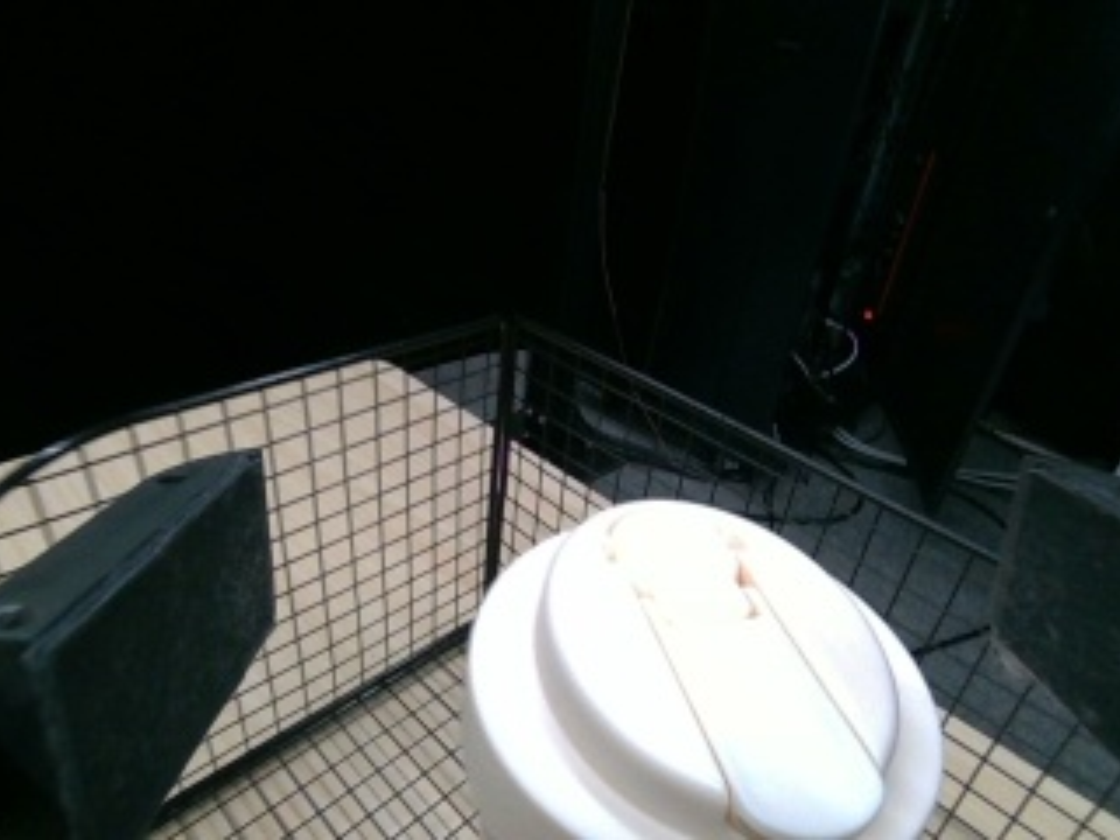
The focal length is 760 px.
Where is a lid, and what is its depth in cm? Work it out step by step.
Position in the image: (712, 666)
Endpoints: (537, 643), (894, 694)
Apparent size = √((894 - 537)² + (694 - 643)²) = 361 px
Real size ≈ 5.8 cm
Depth = focal length · real size / apparent size = 760 · 5.8 / 361 = 12.2 cm
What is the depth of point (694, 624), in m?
0.130
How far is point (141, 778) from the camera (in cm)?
6.7
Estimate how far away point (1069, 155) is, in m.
1.202
